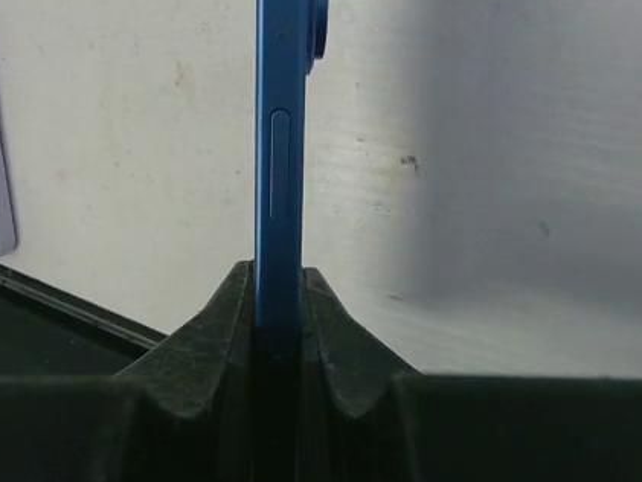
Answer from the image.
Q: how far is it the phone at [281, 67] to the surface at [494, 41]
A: 10.4 cm.
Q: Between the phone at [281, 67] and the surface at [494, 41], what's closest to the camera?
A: The phone at [281, 67].
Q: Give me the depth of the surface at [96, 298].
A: 30.7 cm.
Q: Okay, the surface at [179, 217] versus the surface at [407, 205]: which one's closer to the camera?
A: The surface at [407, 205].
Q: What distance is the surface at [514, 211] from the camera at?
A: 18.6 cm.
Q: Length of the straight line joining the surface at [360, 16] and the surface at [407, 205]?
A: 6.4 cm.
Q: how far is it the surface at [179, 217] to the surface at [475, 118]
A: 13.6 cm.
